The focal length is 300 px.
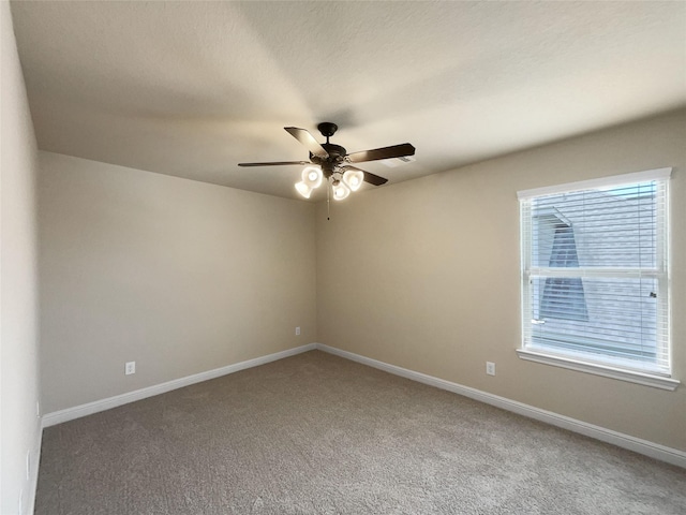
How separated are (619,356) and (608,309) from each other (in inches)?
14.5

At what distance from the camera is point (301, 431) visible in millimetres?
2576

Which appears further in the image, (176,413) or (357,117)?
(176,413)

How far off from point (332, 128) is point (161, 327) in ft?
9.35

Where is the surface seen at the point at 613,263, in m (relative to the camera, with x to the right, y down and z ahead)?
(2.14, 0.05, 2.41)

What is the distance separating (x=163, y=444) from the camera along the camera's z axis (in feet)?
7.80

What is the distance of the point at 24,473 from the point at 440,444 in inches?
100

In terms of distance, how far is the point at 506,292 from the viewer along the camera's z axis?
2.97m

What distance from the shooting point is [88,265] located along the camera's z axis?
2922 millimetres

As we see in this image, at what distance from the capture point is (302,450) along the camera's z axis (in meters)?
2.32

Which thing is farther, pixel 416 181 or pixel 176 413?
pixel 416 181

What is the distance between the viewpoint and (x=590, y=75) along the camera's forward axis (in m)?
1.70

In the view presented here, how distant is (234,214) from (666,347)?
4.37 meters

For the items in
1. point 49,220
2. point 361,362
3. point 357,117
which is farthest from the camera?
point 361,362

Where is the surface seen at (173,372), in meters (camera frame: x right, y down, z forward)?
(-1.93, 1.31, 3.46)

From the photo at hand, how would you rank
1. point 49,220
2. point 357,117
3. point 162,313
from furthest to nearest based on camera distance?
1. point 162,313
2. point 49,220
3. point 357,117

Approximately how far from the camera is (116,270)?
10.1ft

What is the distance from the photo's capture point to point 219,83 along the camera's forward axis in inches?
67.8

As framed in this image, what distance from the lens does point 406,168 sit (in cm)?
333

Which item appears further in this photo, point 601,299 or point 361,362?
point 361,362

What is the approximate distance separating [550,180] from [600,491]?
228 cm

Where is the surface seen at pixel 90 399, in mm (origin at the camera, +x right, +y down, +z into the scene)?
(-2402, 1352, 2898)

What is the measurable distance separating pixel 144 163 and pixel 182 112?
4.50 feet
